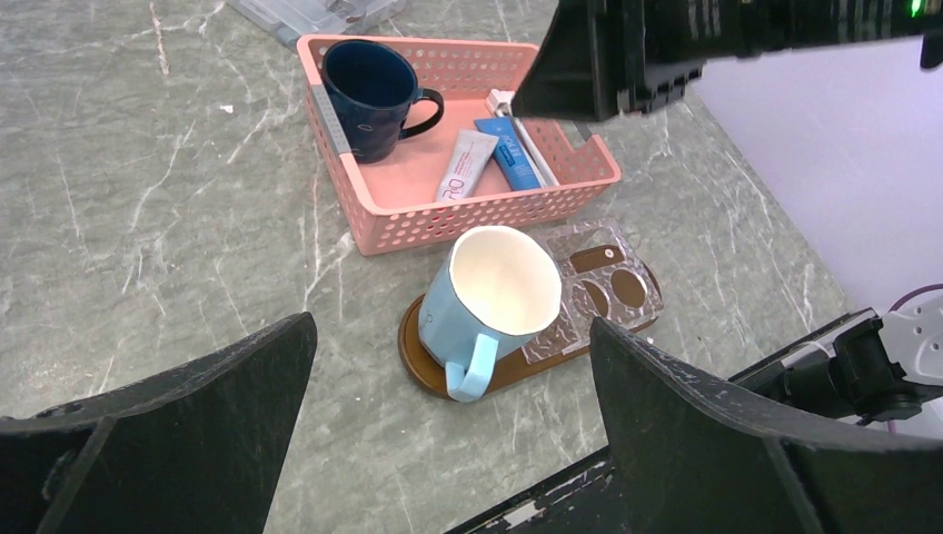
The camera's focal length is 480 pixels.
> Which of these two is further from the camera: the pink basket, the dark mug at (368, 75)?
the dark mug
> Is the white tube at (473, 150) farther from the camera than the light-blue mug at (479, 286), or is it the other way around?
the white tube
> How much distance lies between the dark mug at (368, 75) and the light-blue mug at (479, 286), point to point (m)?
roughly 0.267 m
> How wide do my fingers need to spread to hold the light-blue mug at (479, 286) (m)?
roughly 0.073 m
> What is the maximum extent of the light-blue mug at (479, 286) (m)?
roughly 0.116 m
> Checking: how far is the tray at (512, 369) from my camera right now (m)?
roughly 0.420 m
